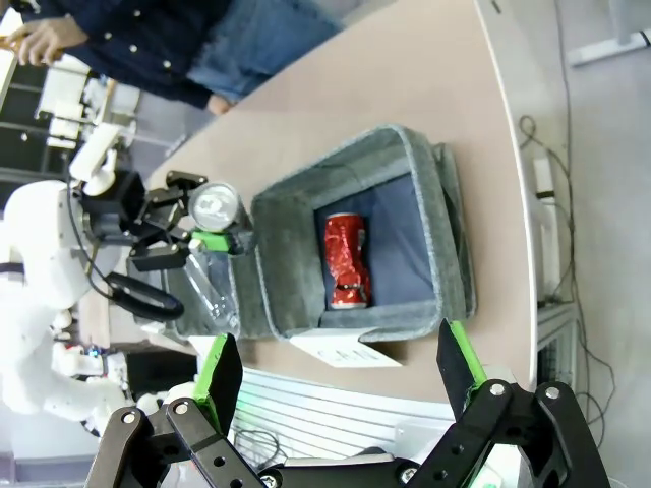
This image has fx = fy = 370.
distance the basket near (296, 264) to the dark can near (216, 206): 9.3 inches
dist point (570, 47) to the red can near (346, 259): 51.0 inches
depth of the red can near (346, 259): 19.2 inches
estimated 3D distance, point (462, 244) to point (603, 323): 38.4 inches
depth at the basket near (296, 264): 22.9 inches
